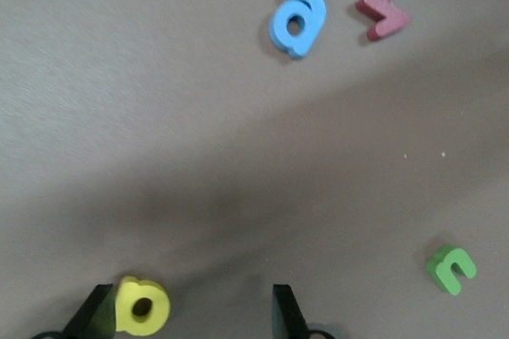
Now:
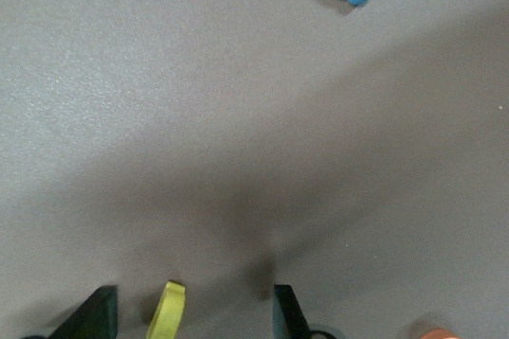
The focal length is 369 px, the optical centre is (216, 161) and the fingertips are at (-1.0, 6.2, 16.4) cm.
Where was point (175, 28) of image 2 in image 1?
[139, 59]
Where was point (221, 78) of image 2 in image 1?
[173, 105]
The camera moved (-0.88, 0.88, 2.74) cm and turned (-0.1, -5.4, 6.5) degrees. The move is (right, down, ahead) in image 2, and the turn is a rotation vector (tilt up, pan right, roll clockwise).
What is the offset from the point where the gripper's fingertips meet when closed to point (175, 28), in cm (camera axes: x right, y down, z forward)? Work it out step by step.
In image 1: (139, 59)
Lens distortion: small
Corrected for the turn = (139, 59) rotated by (0.1, 5.4, -6.5) degrees = (164, 67)
Shift in y = 67 - 28 = 39 px
Pixels from centre = 67 - 161 = -94 px
Depth = (focal length * move down - pixels from centre * move ahead) / shift = (369 * 0.88 - (-94) * 2.74) / 39 = (324.72 - (-257.56)) / 39 = 582.28 / 39 = 14.9 cm
Right of the camera = (x - centre x) * depth / focal length = (175 - 216) * 14.9 / 369 = -1.7 cm
Down from the camera = (y - centre y) * depth / focal length = (28 - 161) * 14.9 / 369 = -5.4 cm
From the fingertips = (right, down, depth) - fingertips = (-1.7, -5.4, 14.9) - (-1.0, 6.2, 16.4) = (-0.7, -11.6, -1.5) cm
Between the fingers? no
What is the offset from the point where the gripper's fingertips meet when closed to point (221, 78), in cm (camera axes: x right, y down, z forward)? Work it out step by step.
In image 1: (173, 105)
Lens distortion: small
Corrected for the turn = (173, 105) rotated by (0.1, 5.4, -6.5) degrees = (202, 108)
Shift in y = 108 - 78 = 30 px
Pixels from centre = 108 - 161 = -53 px
Depth = (focal length * move down - pixels from centre * move ahead) / shift = (369 * 0.88 - (-53) * 2.74) / 30 = (324.72 - (-145.22)) / 30 = 469.94 / 30 = 15.7 cm
Right of the camera = (x - centre x) * depth / focal length = (221 - 216) * 15.7 / 369 = 0.2 cm
Down from the camera = (y - centre y) * depth / focal length = (78 - 161) * 15.7 / 369 = -3.5 cm
From the fingertips = (right, down, depth) - fingertips = (0.2, -3.5, 15.7) - (-1.0, 6.2, 16.4) = (1.2, -9.7, -0.7) cm
Between the fingers? no
